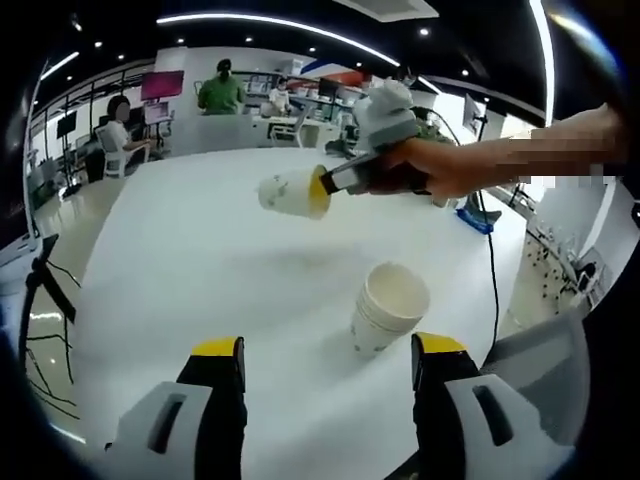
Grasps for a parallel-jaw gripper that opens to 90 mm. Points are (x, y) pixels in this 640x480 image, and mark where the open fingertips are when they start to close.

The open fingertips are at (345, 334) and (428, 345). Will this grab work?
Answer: No

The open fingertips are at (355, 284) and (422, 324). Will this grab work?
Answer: Yes

